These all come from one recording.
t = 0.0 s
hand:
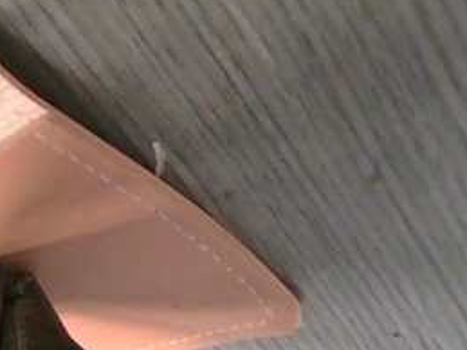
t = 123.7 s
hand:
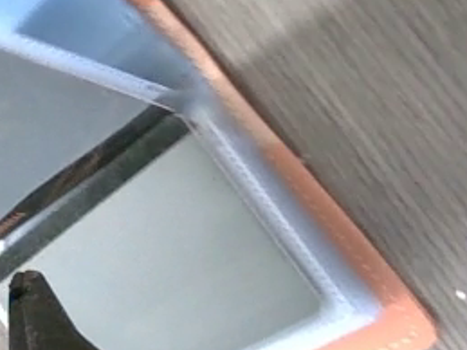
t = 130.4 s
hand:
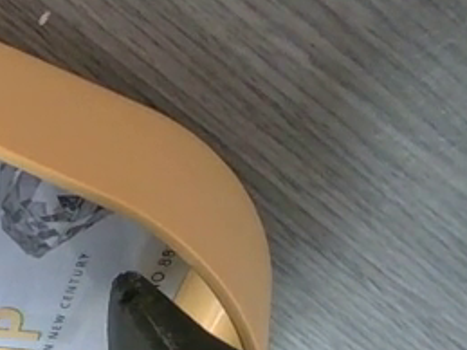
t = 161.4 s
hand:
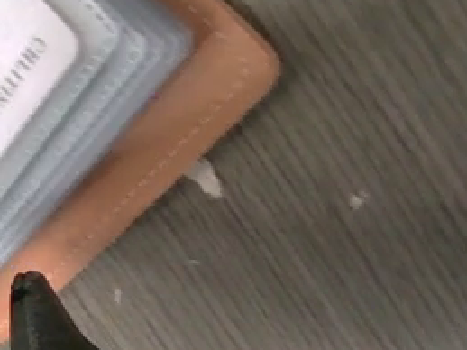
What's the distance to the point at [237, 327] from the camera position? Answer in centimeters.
15.9 cm
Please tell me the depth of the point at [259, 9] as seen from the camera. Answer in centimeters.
12.6 cm
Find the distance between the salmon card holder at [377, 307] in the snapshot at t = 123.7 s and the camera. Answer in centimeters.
19.5 cm
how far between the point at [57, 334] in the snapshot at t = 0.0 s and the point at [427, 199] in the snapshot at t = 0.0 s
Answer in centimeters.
5.2 cm
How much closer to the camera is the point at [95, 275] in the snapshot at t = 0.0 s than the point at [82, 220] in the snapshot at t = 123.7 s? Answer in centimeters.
6.8 cm
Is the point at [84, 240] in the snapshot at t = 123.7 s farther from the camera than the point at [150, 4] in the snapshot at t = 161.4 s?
yes
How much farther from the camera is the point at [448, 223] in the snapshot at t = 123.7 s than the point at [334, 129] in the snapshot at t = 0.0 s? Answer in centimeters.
7.8 cm
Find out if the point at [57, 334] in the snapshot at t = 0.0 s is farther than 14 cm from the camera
no
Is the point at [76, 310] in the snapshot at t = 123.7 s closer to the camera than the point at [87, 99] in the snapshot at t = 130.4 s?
no
